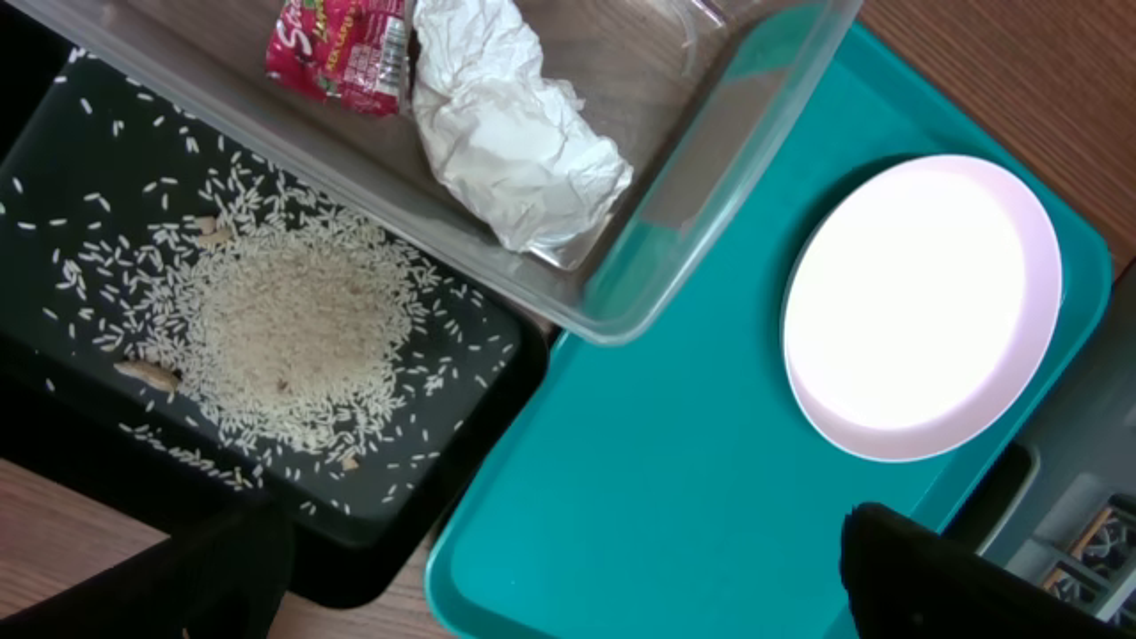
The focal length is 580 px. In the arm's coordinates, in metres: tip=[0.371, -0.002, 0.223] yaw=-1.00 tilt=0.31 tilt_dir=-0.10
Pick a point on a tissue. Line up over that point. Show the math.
Tissue: at (504, 126)
Going straight down, the gripper lands at: (488, 295)
Gap right in the picture ≈ 0.007 m
Gap up in the picture ≈ 0.082 m
Picture right, in the arm's axes = (cos(yaw), sin(yaw)) = (cos(-1.00), sin(-1.00)) = (0.540, -0.841)
Picture up, in the arm's axes = (-sin(yaw), cos(yaw)) = (0.841, 0.540)
Move = gap right × picture right + gap up × picture up = 0.007 × (0.540, -0.841) + 0.082 × (0.841, 0.540) = (0.073, 0.038) m
Goal = tip + move = (0.371, -0.002) + (0.073, 0.038) = (0.444, 0.036) m
Distance to move = √(0.073² + 0.038²) = 0.082 m
Lined up already (within 0.02 m)? 0.082 ≥ 0.02, so no
